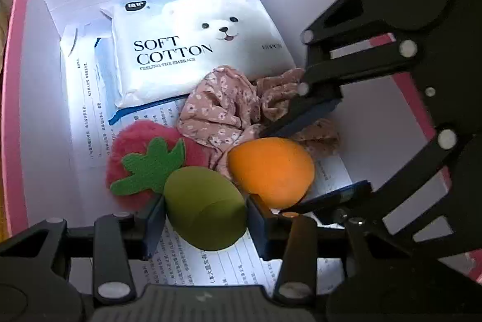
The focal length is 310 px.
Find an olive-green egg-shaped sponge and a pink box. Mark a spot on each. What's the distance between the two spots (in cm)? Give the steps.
Olive-green egg-shaped sponge: at (205, 205), depth: about 14.5 cm
Pink box: at (13, 72), depth: about 13.4 cm
Gap in the image plane: about 11.7 cm
Depth gap = 14.5 - 13.4 = 1.1 cm
Distance = sqrt(gap in the image plane^2 + depth gap^2) = sqrt(11.7^2 + 1.1^2) = 11.8 cm
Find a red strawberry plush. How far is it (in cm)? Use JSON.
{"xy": [141, 155], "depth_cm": 18.8}
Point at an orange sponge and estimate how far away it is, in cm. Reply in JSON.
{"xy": [271, 171], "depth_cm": 15.7}
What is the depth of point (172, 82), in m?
0.218
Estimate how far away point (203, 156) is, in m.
0.194
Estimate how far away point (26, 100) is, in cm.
14.7
